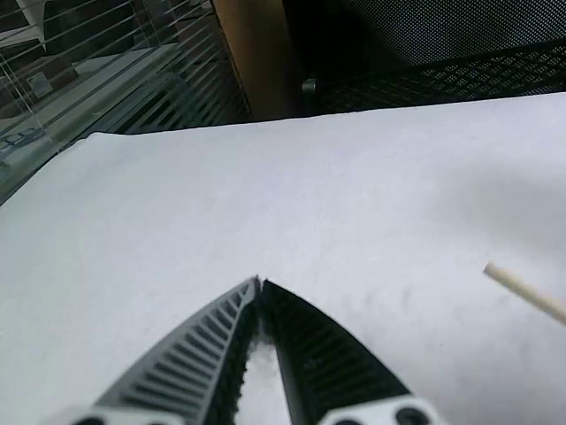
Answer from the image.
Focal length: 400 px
- The chopstick located at (526,293) or the spot at (43,289): which one is nearer the camera? Format: JSON
- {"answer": "chopstick located at (526,293)"}
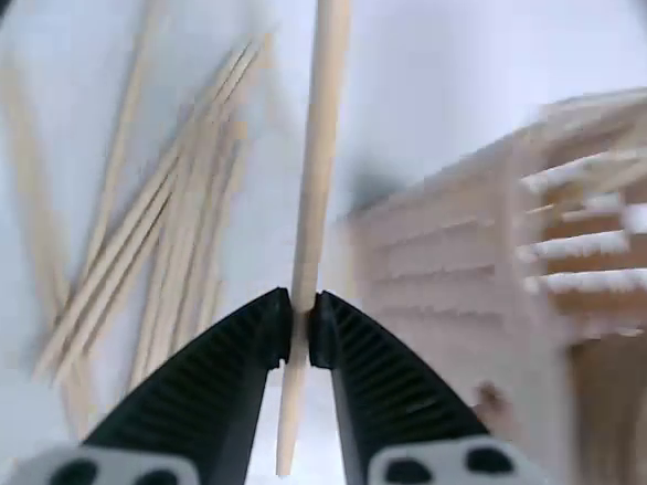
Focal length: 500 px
- The spot at (220,335) or the spot at (71,276): which one is nearer the camera? Format: JSON
- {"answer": "spot at (220,335)"}
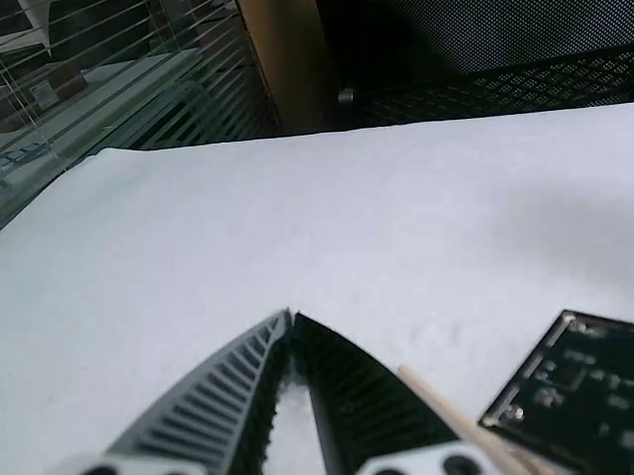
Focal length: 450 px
- The spot at (435,135) or the spot at (589,62): which one is nearer the camera? Format: JSON
- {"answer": "spot at (435,135)"}
